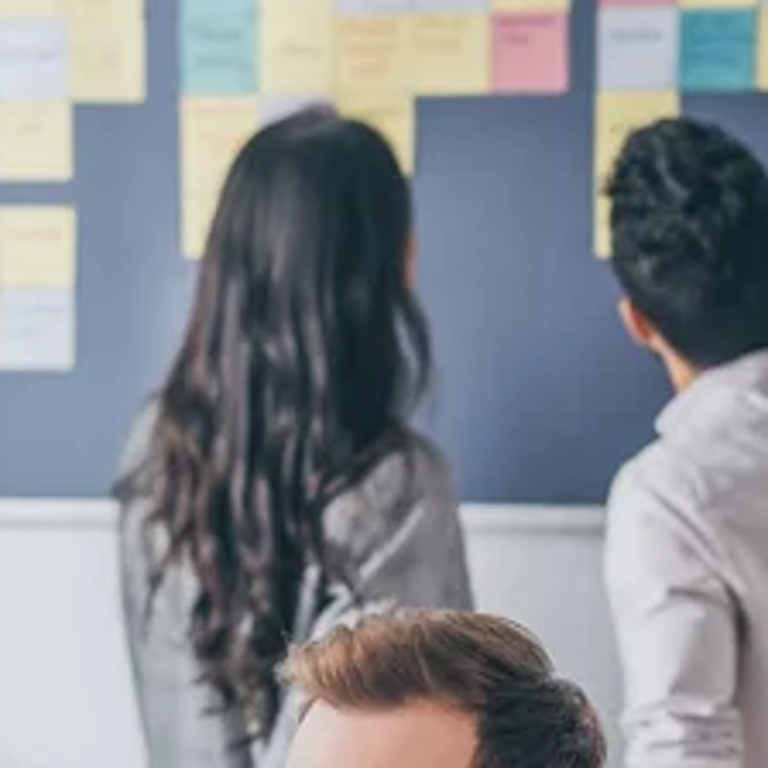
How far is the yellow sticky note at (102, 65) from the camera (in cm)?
346.5
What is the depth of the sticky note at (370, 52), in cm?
340.0
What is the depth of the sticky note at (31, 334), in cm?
350.2
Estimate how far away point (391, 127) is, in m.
3.400
